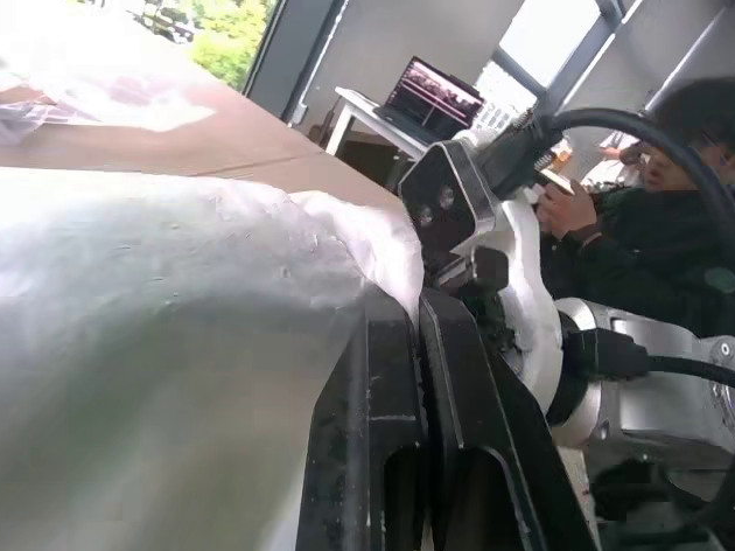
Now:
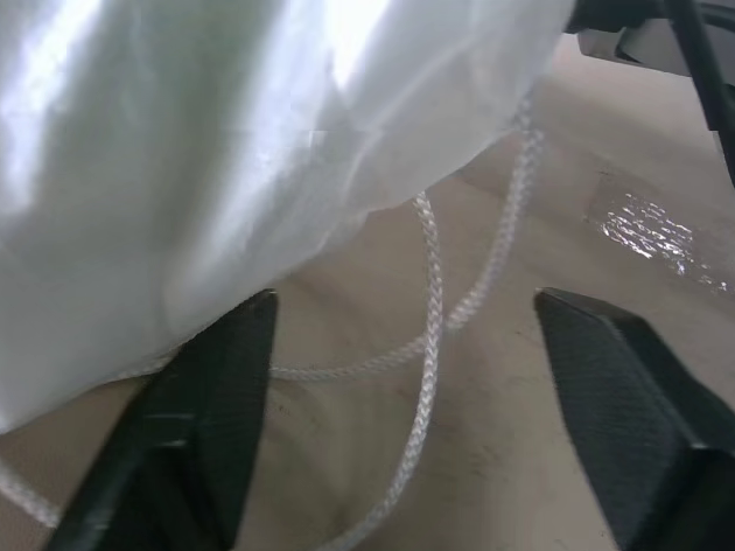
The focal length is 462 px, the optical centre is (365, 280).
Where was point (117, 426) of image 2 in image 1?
on the gripper
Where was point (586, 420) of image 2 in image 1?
on the gripper
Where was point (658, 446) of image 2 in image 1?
on the gripper
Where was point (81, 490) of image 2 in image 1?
on the gripper
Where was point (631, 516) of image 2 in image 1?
on the gripper
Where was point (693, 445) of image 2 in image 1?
on the gripper
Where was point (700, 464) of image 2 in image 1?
on the gripper
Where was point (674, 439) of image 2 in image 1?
on the gripper
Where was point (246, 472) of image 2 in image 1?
on the gripper
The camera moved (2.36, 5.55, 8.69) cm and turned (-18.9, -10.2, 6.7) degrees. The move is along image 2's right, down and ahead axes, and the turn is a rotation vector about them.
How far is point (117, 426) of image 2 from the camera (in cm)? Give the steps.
Match in image 1: it moves with the camera, so can't triangulate
Estimated depth ≈ 6.2 cm
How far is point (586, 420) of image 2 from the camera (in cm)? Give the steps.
Match in image 1: it moves with the camera, so can't triangulate
Estimated depth ≈ 8.0 cm
